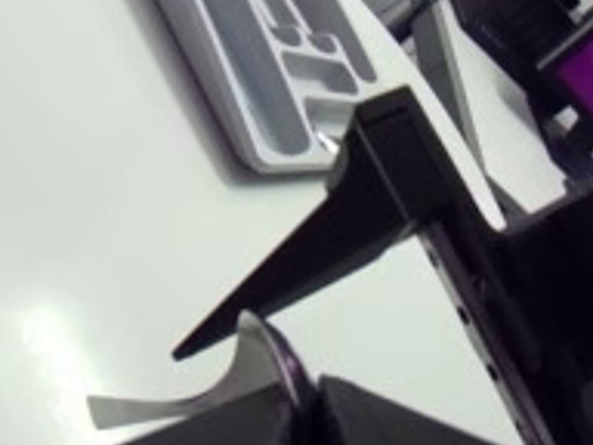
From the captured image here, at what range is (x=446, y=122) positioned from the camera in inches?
40.12

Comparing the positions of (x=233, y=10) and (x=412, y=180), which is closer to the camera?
(x=412, y=180)

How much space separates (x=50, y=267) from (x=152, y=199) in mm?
110

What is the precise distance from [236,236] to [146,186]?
0.081m

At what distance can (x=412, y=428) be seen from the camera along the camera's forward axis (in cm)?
8.2

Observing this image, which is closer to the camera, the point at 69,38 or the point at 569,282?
the point at 569,282

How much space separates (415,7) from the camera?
4.955ft

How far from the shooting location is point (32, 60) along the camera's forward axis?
46.4cm

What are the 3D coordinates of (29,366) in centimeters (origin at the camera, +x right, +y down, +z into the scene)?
(-14.1, 7.6, 34.5)

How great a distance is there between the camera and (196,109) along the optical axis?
0.574 meters

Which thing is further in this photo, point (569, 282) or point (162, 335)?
point (162, 335)

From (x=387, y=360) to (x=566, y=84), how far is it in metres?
0.901

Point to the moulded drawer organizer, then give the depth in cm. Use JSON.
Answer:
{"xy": [248, 4], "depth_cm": 64.0}

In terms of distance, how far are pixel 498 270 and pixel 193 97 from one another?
0.431 meters

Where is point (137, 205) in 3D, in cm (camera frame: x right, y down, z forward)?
(-10.8, -1.1, 46.7)

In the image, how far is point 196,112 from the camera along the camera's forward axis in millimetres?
572

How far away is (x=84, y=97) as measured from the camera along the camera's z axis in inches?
19.05

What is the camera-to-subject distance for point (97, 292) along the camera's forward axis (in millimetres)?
404
